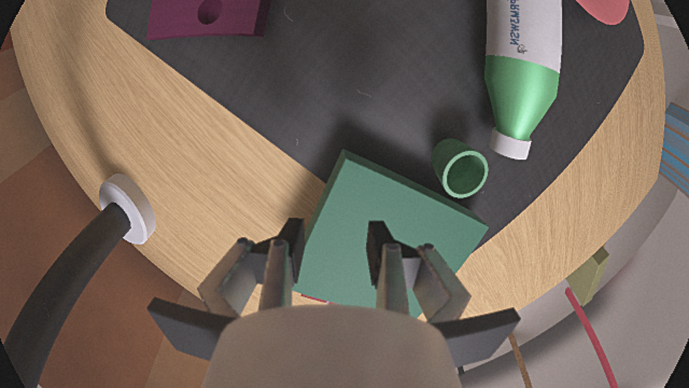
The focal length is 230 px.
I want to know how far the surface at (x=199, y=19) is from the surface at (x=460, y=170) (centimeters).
22
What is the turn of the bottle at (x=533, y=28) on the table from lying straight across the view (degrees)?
89
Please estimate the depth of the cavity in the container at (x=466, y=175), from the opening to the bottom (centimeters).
3
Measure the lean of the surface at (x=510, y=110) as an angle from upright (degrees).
34
